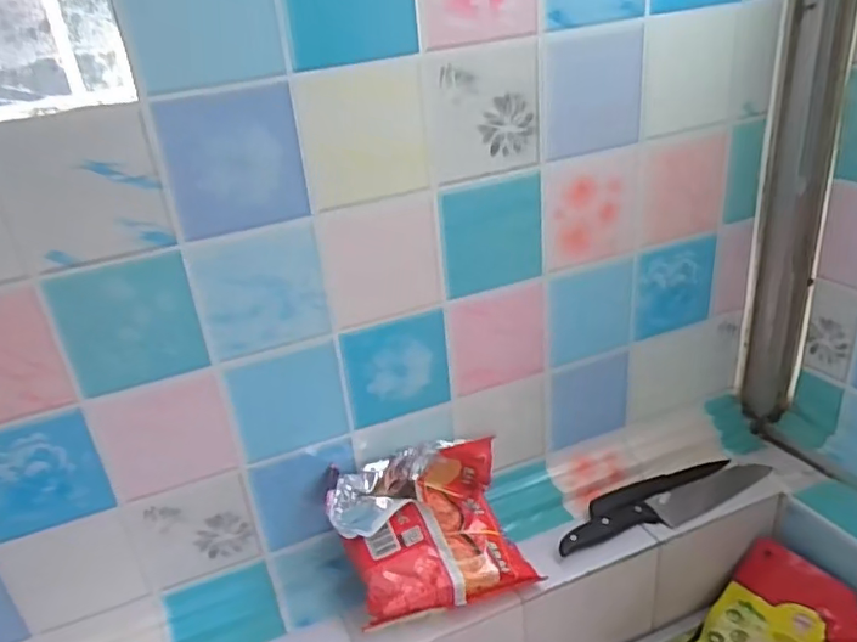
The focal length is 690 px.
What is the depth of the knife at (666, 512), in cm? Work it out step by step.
Edges: (574, 527), (769, 472)
Physical size across the view ≈ 20.1 cm
Size in the image = sqrt((769 - 574)^2 + (527 - 472)^2) = 203 px
Distance from the camera = focal length * physical size / size in the image = 690 * 20.1 / 203 = 68.3 cm
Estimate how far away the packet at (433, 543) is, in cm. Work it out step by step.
Edges: (325, 515), (492, 462)
Physical size across the view ≈ 15.6 cm
Size in the image = sqrt((492 - 325)^2 + (515 - 462)^2) = 175 px
Distance from the camera = focal length * physical size / size in the image = 690 * 15.6 / 175 = 61.5 cm
